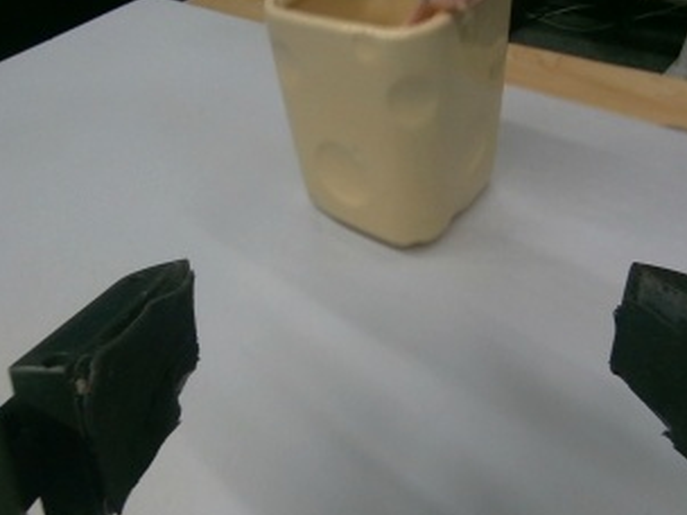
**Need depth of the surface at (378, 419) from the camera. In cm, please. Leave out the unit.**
18.6

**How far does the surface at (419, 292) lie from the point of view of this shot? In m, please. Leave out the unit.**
0.224

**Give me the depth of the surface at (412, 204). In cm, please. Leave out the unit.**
21.5

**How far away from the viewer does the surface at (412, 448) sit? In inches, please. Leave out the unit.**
7.0

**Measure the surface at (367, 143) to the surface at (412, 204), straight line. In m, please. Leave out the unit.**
0.035

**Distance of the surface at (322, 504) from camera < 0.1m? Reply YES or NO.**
NO

